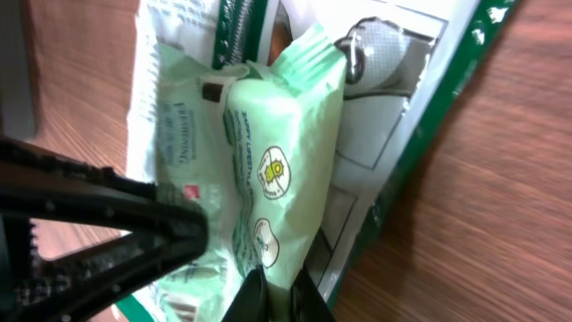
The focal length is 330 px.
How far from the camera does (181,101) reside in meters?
0.108

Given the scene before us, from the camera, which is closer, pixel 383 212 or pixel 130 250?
pixel 383 212

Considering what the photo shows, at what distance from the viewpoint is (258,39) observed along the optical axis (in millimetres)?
115

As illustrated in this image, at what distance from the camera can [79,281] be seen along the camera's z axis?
108 mm

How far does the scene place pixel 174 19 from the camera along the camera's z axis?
141 mm

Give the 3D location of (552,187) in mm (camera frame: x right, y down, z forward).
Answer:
(60, 6, 74)

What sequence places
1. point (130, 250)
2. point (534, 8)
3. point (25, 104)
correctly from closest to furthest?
point (534, 8) < point (130, 250) < point (25, 104)

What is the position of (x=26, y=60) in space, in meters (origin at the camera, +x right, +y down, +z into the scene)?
(-0.240, -0.093, 0.295)

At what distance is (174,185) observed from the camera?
0.116 meters

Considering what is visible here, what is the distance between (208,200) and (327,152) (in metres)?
0.048

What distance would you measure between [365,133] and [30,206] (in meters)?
0.098

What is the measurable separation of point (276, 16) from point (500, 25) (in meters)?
0.065

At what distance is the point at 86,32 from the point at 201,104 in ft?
0.540

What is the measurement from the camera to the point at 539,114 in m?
0.073

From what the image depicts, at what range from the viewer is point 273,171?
0.089 metres

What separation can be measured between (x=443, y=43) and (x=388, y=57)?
13 mm

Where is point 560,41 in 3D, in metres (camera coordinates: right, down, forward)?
(0.058, -0.025, 0.069)

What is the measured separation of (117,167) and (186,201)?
130 mm

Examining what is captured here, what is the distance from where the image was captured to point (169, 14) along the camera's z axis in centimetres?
14.2

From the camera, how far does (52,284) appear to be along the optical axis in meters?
0.108

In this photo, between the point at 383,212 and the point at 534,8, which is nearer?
the point at 534,8

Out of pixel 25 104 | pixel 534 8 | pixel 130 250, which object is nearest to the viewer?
pixel 534 8

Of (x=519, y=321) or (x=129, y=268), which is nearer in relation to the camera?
(x=519, y=321)
